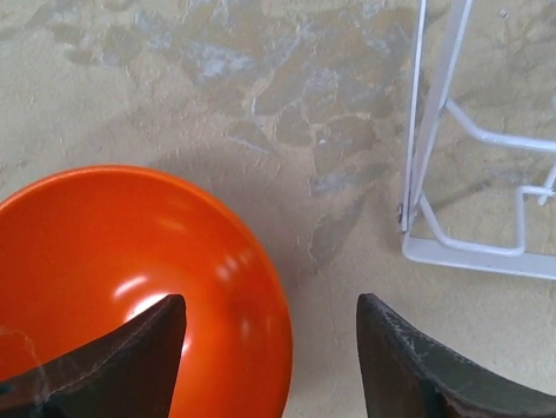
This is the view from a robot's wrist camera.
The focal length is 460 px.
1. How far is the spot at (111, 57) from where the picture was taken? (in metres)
~0.206 metres
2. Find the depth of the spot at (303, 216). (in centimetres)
~19.3 centimetres
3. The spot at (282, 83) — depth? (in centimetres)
~20.0 centimetres
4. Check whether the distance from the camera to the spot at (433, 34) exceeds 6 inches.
yes
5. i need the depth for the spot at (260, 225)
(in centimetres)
~19.5 centimetres
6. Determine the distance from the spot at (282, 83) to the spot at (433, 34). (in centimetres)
~6.8 centimetres
